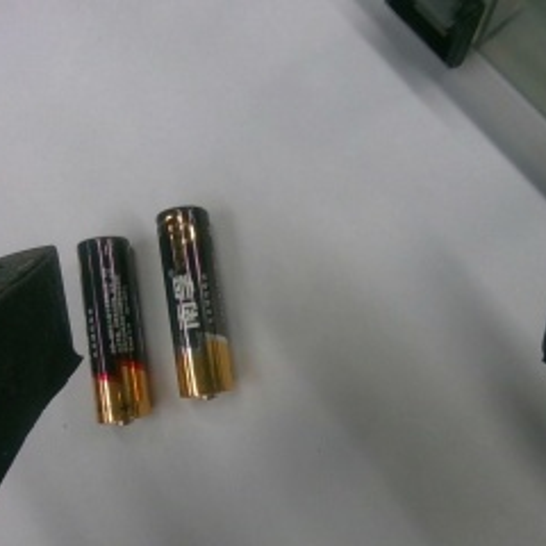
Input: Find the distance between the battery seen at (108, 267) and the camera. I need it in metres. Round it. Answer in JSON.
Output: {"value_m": 0.13}
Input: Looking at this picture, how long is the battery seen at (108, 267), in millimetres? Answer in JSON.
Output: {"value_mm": 49}
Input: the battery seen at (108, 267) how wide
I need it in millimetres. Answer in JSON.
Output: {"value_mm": 14}
